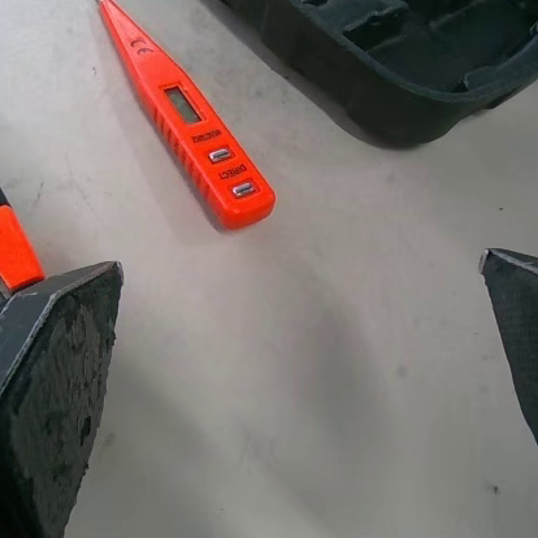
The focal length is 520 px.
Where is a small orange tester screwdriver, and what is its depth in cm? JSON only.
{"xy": [235, 190], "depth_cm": 13.9}
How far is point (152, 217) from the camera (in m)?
0.135
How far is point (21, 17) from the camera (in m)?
0.159
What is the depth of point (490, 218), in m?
0.165
